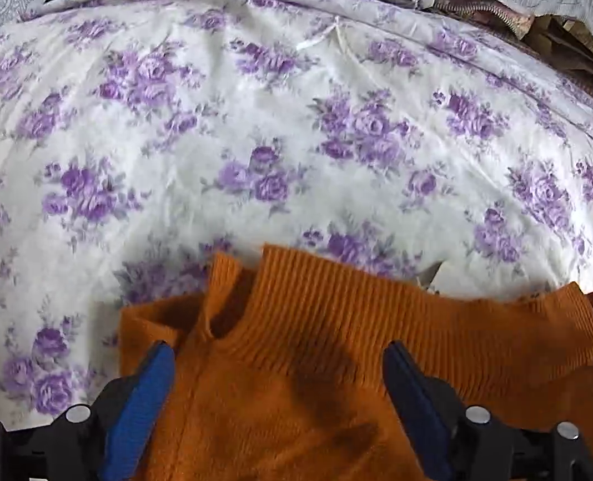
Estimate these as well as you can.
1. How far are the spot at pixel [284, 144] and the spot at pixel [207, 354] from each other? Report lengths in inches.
approx 5.5 inches
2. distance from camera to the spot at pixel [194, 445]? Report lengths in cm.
10.9 centimeters or so.
